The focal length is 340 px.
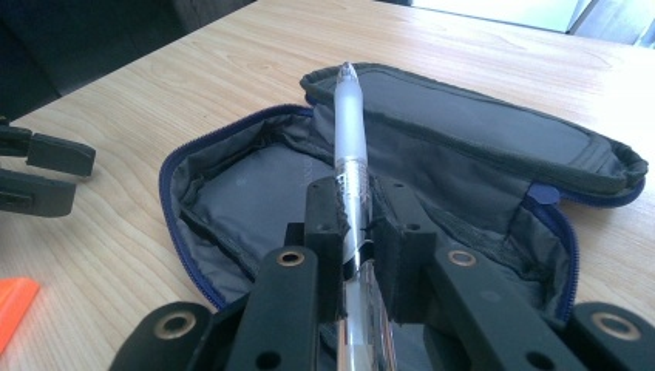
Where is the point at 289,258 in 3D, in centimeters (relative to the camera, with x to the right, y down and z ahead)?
(-0.8, 1.6, 7.2)

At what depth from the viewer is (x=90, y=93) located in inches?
14.49

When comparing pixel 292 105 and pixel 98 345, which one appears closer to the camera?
pixel 98 345

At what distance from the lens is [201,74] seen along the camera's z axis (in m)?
0.365

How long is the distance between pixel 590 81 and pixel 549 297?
225 millimetres

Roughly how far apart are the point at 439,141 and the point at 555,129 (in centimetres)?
7.5

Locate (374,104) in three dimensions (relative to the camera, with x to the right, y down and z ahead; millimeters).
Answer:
(32, -55, 228)

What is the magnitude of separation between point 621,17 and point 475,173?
2.061 m

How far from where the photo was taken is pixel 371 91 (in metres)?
0.253

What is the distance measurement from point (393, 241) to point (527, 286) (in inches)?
4.93

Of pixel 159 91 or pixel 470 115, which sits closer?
pixel 470 115

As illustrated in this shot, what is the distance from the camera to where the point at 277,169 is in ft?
0.781

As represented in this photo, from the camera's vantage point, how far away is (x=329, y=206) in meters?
0.086

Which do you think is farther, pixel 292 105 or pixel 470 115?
pixel 292 105

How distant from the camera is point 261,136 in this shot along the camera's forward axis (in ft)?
0.831

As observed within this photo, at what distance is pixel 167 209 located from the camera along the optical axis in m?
0.180

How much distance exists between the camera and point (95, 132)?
31.5cm

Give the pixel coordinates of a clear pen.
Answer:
[349,146]
